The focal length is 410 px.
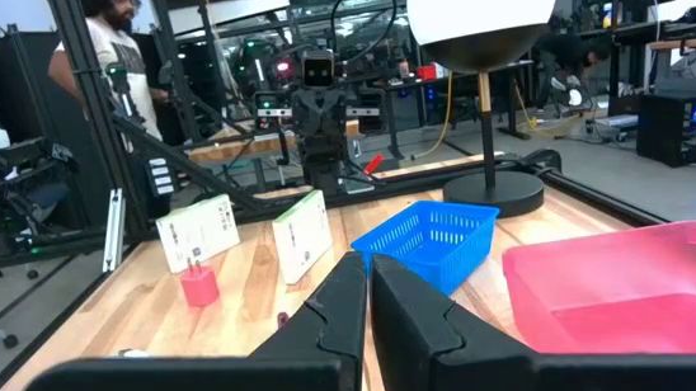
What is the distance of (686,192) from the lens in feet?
8.606

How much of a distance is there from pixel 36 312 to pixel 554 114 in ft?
16.268

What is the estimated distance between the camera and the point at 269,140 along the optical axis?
1793 mm

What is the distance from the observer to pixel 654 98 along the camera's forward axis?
322.0cm

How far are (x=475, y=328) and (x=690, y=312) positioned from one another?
15.87 inches

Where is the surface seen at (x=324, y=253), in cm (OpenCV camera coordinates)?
(-3.4, 8.2, 58.9)

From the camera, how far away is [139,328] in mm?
469

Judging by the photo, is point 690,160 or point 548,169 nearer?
point 548,169

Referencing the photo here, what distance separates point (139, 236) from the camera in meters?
0.752

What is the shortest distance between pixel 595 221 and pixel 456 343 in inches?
22.61

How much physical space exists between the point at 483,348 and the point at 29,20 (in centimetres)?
446.0

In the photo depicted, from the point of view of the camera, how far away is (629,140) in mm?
3773

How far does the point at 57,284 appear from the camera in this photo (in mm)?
2745

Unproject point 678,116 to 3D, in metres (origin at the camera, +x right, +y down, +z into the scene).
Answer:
(2.367, -0.567, 3.025)

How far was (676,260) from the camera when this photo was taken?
0.376m

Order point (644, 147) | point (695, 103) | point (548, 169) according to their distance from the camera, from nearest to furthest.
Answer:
point (548, 169)
point (695, 103)
point (644, 147)

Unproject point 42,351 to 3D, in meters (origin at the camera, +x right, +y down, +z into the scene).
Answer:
(-0.345, 0.176, 0.448)

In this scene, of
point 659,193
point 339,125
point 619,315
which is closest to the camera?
point 619,315

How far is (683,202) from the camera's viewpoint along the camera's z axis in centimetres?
249.2

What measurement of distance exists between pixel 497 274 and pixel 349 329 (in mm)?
435

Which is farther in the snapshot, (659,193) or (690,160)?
(690,160)

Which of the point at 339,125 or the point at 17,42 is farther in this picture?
the point at 17,42

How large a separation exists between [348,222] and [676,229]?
43.2 centimetres
